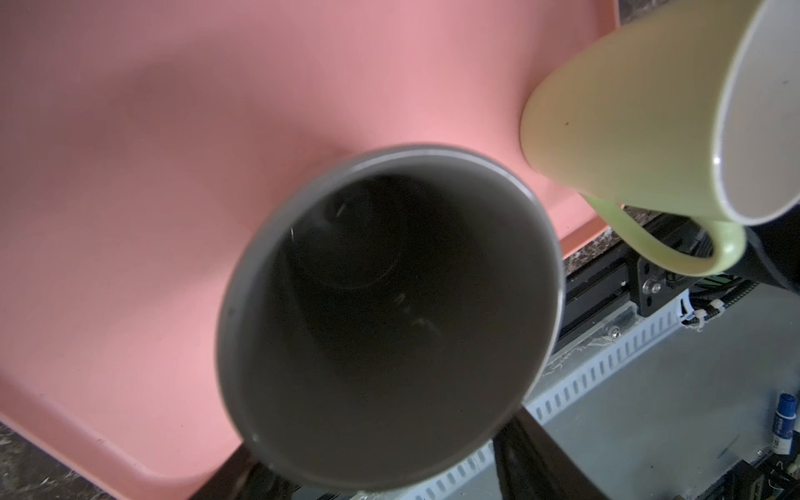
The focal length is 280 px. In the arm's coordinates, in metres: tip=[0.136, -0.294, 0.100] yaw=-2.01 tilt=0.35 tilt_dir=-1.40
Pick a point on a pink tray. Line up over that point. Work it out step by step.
Pink tray: at (173, 108)
Going straight down, the gripper lands at: (394, 413)
Error right in the picture: about -0.077 m
Error up in the picture: about 0.099 m
Picture right, in the arm's axes = (cos(yaw), sin(yaw)) = (cos(-2.01), sin(-2.01)) = (-0.425, -0.905)
Picture up, in the arm's axes = (-sin(yaw), cos(yaw)) = (0.905, -0.425)
Move = error right * picture right + error up * picture up = -0.077 * (-0.425, -0.905) + 0.099 * (0.905, -0.425) = (0.122, 0.028) m
New position = tip + move = (0.136, -0.294) + (0.122, 0.028) = (0.258, -0.266) m
Distance to move = sqrt(0.122^2 + 0.028^2) = 0.125 m
Lined up before the move (within 0.02 m)? 0.125 >= 0.02, so no
